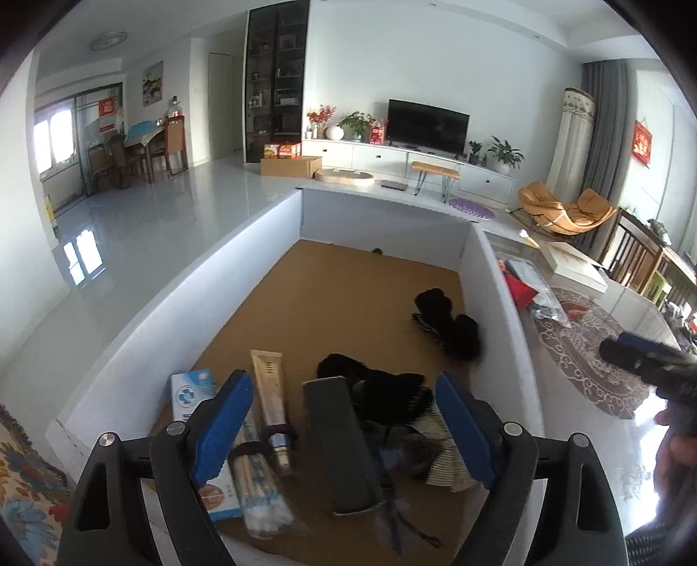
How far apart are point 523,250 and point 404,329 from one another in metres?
0.472

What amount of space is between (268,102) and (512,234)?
2.977m

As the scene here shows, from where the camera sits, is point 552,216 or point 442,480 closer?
point 442,480

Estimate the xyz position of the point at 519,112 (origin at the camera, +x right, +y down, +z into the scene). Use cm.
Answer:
(191.7, -206.5, 186.9)

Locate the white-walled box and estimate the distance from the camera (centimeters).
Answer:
[244,244], 30.4 centimeters

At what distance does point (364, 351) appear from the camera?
28.9 cm

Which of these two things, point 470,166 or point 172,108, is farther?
point 172,108

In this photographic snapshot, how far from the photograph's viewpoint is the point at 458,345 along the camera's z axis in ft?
0.853

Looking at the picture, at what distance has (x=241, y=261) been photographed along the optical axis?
0.306 m

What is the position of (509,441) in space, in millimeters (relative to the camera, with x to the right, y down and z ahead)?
(50, 42, 61)

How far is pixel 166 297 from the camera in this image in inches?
7.81

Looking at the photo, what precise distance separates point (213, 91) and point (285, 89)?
175.9 cm

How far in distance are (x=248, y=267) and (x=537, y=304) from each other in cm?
45.4

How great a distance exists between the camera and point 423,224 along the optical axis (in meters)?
0.389

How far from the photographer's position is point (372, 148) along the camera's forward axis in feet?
8.145

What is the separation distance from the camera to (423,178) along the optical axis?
2.430 meters

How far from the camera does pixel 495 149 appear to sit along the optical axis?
86.00 inches

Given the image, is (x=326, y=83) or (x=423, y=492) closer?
(x=423, y=492)
